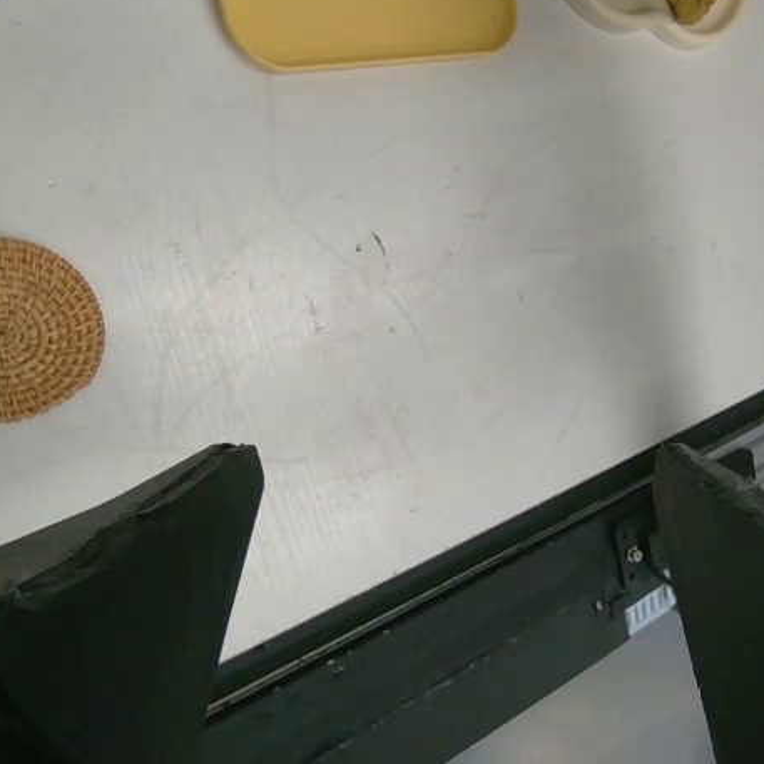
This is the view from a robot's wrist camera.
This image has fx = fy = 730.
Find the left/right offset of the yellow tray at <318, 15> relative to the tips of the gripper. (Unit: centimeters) 9.2 centimeters left to line up with the yellow tray at <318, 15>.
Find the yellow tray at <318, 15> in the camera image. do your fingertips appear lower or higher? In the camera image, the fingertips appear lower than the yellow tray at <318, 15>.
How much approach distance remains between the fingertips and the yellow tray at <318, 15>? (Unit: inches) Approx. 15.4 inches.
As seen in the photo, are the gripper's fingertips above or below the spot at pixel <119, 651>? The gripper's fingertips appear above the spot at pixel <119, 651> in the photo.
